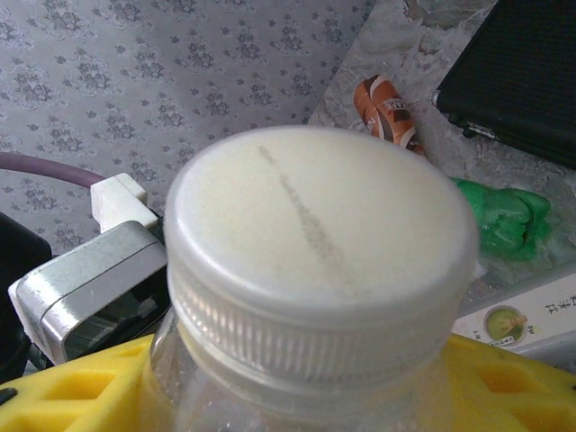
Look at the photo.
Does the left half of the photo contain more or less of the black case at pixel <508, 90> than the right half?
Less.
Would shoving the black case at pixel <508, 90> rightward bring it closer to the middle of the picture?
No.
